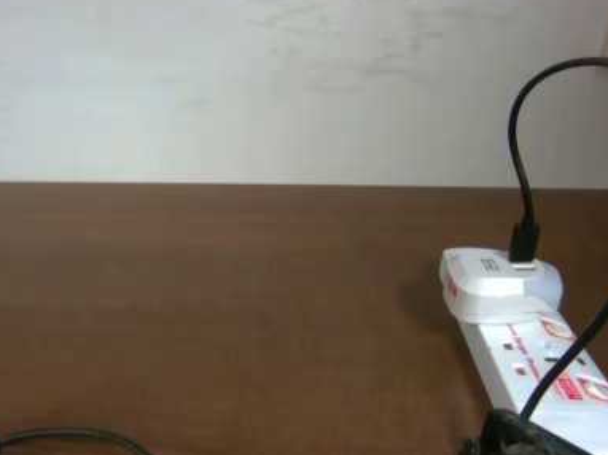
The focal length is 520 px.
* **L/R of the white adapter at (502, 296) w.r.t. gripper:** right
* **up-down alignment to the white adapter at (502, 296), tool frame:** down: 4.0 inches
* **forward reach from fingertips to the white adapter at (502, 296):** 8.7 inches
